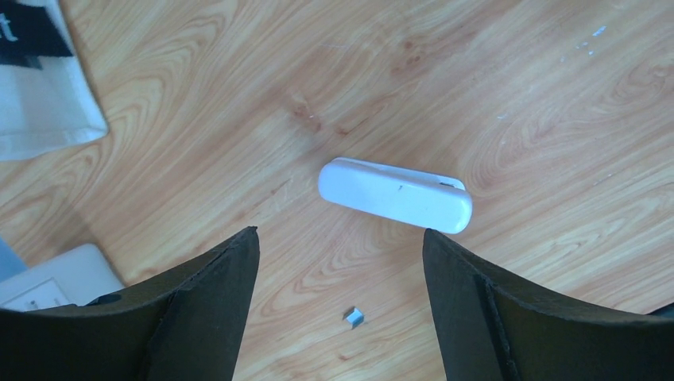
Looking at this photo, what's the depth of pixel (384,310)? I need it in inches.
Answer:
11.9 inches, roughly.
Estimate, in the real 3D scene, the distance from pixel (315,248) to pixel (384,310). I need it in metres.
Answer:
About 0.083 metres, straight-line.
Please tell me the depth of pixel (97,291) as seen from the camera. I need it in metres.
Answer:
Pixel (97,291) sits about 0.301 metres away.
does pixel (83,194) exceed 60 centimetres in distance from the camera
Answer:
no
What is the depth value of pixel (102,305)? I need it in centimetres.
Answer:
Pixel (102,305) sits about 6.7 centimetres away.
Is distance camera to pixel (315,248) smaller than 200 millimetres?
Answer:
no
